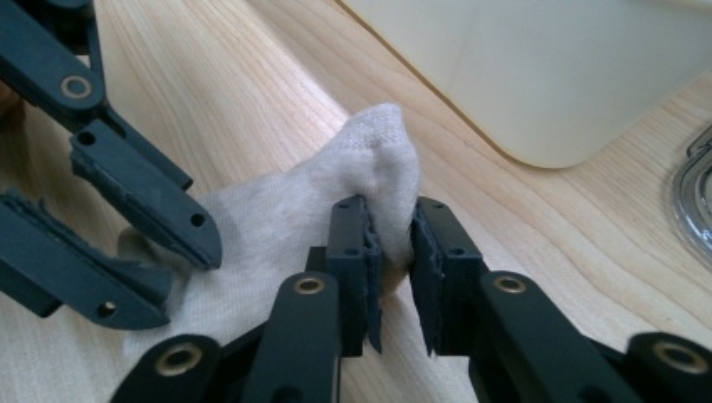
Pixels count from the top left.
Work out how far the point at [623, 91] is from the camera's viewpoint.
10.6cm

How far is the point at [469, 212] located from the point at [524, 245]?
2.3cm

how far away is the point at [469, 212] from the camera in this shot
13.7cm

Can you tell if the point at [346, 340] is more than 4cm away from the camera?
Yes

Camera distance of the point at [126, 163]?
7.8cm

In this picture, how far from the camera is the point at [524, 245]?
13.2cm

